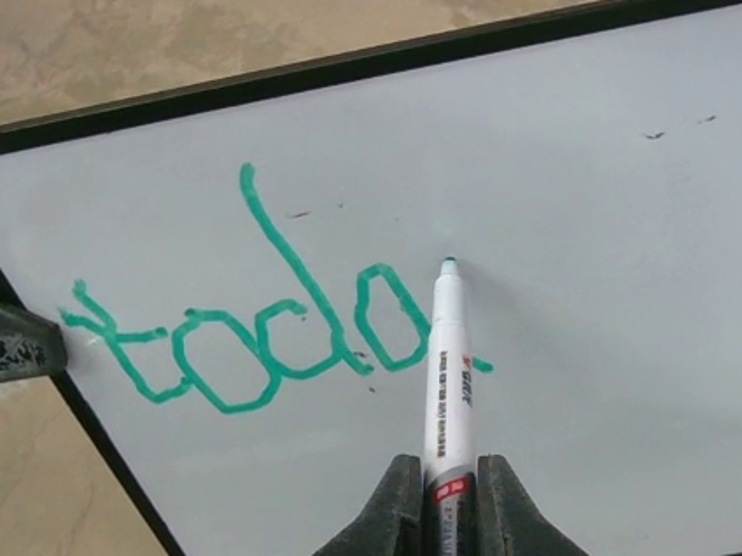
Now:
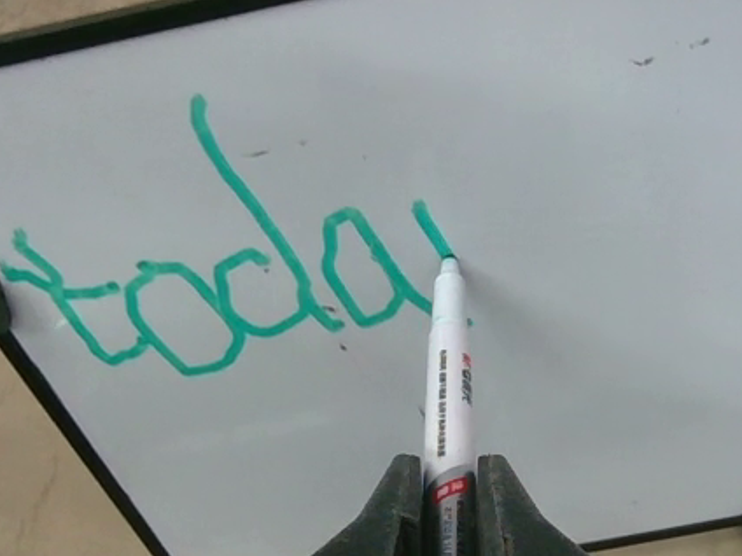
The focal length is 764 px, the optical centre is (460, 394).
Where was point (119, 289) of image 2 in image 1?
[167, 334]
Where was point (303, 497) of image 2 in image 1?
[330, 528]
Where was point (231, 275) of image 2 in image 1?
[271, 323]
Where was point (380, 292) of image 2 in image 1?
[408, 340]
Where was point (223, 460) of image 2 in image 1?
[256, 492]
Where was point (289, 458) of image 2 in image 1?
[318, 492]
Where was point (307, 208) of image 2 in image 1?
[342, 264]
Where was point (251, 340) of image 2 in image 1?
[286, 381]
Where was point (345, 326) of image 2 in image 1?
[374, 370]
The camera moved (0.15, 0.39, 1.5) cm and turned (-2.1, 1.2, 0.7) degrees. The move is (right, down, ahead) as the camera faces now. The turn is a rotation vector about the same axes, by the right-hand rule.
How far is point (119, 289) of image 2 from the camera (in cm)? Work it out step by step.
Same point in image 1: (167, 334)
Lens distortion: small
With the camera's turn undone = (167, 334) rotated by (2.1, -1.2, -0.7) degrees = (147, 309)
Disparity in x = 147 - 119 = 28 px
Pixels from centre = 147 - 460 = -313 px
Depth = (focal length * move right - pixels from centre * move ahead) / disparity = (764 * 0.15 - (-313) * 1.5) / 28 = (114.6 - (-469.5)) / 28 = 584.1 / 28 = 20.9 cm
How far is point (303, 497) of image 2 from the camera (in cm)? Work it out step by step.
Same point in image 1: (330, 528)
Lens distortion: small
With the camera's turn undone = (330, 528) rotated by (2.1, -1.2, -0.7) degrees = (316, 501)
Disparity in x = 316 - 303 = 13 px
Pixels from centre = 316 - 460 = -144 px
Depth = (focal length * move right - pixels from centre * move ahead) / disparity = (764 * 0.15 - (-144) * 1.5) / 13 = (114.6 - (-216)) / 13 = 330.6 / 13 = 25.4 cm
